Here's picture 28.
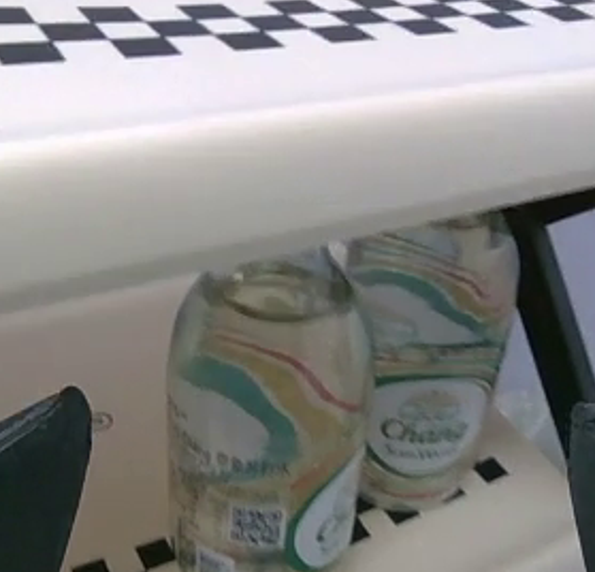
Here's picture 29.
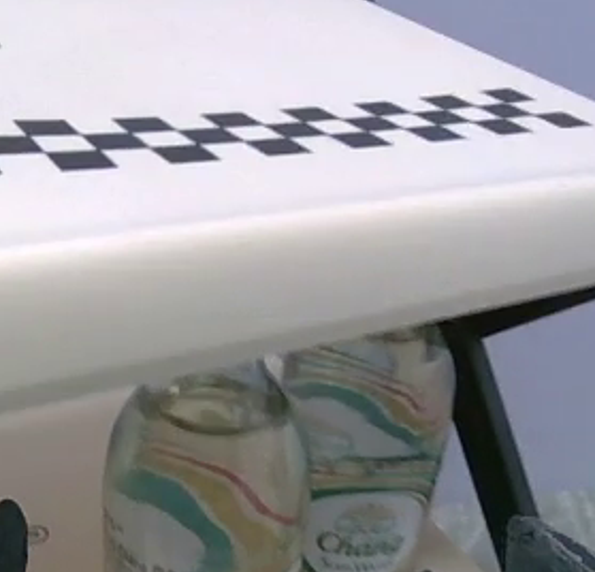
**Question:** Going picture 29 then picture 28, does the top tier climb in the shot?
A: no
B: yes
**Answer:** B

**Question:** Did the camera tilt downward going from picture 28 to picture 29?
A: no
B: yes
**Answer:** A

